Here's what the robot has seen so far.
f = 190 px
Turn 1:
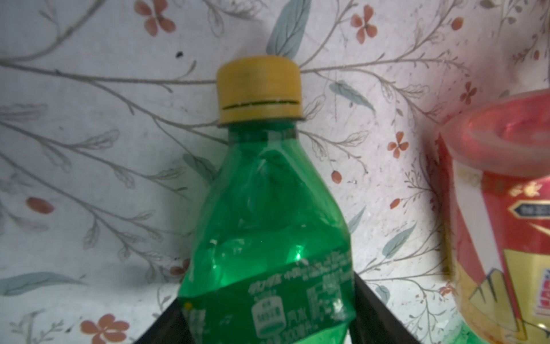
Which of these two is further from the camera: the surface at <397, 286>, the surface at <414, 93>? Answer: surface at <397, 286>
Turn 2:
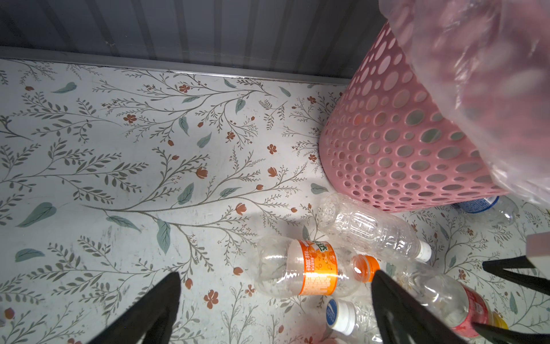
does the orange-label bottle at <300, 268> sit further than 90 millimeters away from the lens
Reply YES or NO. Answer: YES
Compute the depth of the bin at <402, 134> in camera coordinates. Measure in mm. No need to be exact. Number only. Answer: 187
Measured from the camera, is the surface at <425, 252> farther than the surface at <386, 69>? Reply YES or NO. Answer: YES
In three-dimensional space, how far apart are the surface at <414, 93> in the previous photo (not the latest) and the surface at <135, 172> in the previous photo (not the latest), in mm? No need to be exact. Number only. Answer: 143
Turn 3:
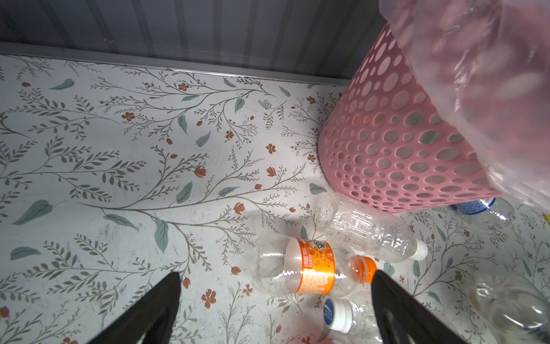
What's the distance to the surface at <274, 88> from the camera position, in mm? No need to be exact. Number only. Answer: 376
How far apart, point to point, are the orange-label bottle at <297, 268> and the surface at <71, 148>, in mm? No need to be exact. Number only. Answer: 310
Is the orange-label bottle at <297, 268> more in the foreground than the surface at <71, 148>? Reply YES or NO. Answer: YES
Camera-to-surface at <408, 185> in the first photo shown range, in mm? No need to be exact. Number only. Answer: 124
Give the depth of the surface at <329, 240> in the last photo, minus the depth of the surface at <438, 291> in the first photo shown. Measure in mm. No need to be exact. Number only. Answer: 110
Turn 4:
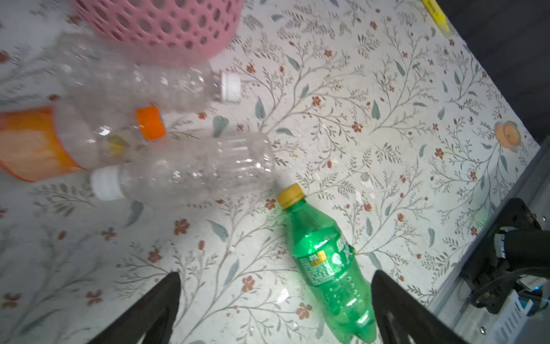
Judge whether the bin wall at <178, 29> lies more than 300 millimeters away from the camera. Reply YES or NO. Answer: NO
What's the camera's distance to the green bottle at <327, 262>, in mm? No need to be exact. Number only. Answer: 186
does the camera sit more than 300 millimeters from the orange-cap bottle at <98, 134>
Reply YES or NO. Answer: NO
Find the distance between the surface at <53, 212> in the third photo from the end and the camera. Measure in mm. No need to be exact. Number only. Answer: 216
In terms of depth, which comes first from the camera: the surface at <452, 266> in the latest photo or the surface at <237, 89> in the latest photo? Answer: surface at <237, 89> in the latest photo
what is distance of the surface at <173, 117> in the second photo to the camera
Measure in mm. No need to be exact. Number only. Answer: 297
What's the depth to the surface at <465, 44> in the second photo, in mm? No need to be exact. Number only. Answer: 111
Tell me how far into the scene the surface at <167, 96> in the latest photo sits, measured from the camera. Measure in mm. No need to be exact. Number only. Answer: 193
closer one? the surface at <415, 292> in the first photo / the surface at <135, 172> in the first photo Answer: surface at <135, 172> in the first photo
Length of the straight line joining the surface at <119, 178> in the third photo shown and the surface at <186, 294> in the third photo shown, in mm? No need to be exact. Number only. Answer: 159
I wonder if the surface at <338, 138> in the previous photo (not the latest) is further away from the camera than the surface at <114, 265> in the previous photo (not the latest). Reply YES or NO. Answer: YES
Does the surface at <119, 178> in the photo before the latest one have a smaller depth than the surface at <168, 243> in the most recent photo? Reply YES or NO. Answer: NO
